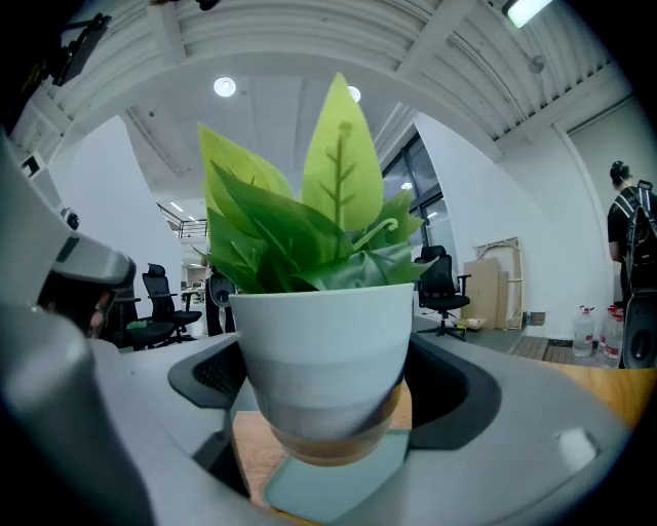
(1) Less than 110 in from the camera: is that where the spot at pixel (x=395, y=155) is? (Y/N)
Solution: N
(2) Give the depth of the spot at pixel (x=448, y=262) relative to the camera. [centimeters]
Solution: roughly 178.9 cm
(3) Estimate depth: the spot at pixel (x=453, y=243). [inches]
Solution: roughly 104.9 in
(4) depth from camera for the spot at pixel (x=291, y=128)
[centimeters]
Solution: roughly 398.8 cm
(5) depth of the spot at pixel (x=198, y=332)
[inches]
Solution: roughly 80.2 in
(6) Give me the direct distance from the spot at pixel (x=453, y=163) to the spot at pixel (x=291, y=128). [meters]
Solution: roughly 4.628 m
